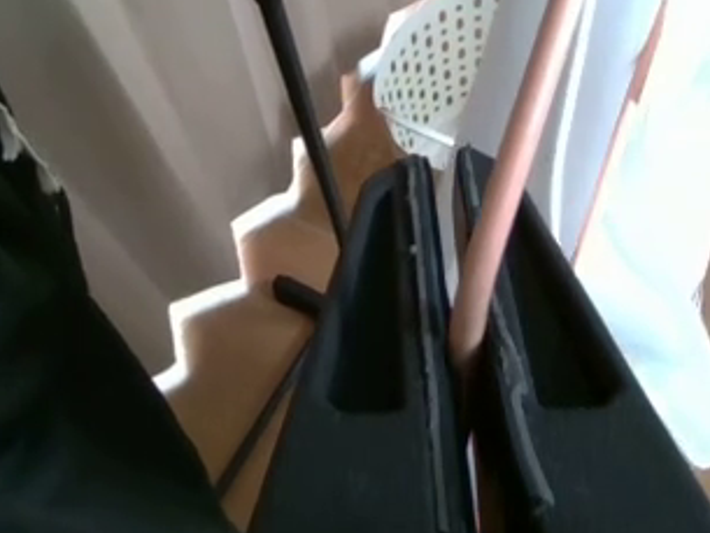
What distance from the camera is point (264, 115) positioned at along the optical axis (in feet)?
3.83

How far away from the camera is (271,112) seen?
46.63 inches

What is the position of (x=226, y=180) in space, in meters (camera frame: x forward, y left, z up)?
(1.165, 0.195, 0.135)

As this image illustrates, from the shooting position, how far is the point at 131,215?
1025mm

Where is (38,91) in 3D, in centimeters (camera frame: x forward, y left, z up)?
(81.4, 34.1, 19.0)

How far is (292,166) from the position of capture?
1328 millimetres

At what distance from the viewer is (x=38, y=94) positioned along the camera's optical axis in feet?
2.68

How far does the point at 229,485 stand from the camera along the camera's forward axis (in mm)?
1197

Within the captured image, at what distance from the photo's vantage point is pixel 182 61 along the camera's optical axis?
95.8 centimetres

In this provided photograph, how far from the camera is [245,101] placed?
110.3 centimetres

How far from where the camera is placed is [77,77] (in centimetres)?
84.2
